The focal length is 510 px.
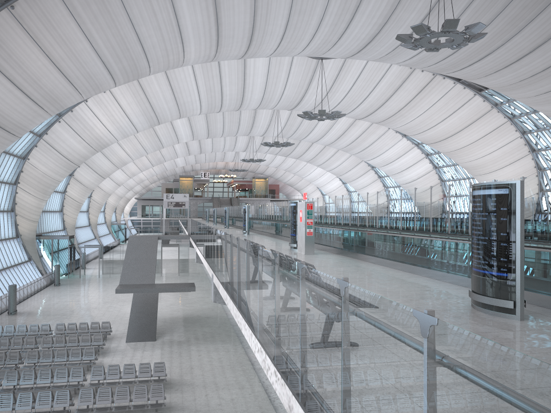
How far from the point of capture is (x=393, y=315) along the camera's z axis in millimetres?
2185

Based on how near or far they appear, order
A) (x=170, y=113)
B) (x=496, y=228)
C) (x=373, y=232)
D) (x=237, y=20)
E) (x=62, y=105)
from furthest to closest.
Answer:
1. (x=170, y=113)
2. (x=62, y=105)
3. (x=237, y=20)
4. (x=373, y=232)
5. (x=496, y=228)

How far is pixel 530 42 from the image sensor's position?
30.1m

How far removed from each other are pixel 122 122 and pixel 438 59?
26.3 meters

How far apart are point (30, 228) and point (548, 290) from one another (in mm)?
44996

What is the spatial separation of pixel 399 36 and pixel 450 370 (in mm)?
23154

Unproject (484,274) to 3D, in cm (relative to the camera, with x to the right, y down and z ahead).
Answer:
(300, 97, 722)

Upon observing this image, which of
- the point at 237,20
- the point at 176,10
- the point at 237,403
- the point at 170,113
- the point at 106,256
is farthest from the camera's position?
the point at 106,256

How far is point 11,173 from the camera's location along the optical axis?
4015 cm

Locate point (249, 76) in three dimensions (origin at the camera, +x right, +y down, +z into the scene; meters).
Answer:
(-2.22, -11.08, 43.40)

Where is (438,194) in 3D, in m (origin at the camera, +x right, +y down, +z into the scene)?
(4.52, -0.33, 13.99)

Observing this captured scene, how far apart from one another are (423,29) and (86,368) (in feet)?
65.7

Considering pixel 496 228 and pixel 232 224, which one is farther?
pixel 232 224

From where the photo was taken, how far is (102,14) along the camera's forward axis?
2386 cm

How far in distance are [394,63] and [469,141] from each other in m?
18.2

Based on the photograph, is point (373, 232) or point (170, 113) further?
point (170, 113)

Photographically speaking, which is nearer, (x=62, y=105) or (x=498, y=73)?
(x=62, y=105)

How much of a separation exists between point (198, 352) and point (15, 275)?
75.9 feet

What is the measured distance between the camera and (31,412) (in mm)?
15304

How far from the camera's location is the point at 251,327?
6173 millimetres

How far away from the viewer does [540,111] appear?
3892 centimetres

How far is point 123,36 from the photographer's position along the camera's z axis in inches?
1004

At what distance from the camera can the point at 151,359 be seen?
72.6ft
